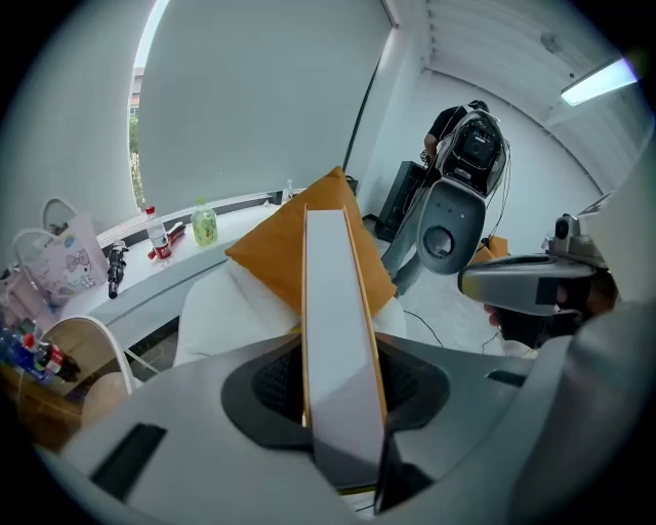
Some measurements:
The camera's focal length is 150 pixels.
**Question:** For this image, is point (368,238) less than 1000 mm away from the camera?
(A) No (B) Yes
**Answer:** (B) Yes

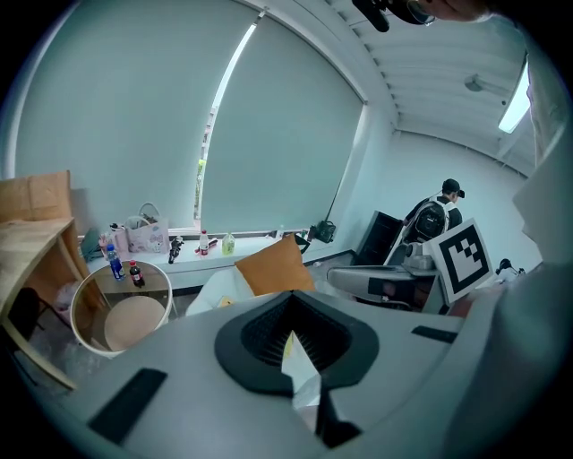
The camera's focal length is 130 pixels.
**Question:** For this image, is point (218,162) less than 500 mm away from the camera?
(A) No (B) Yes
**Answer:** (A) No

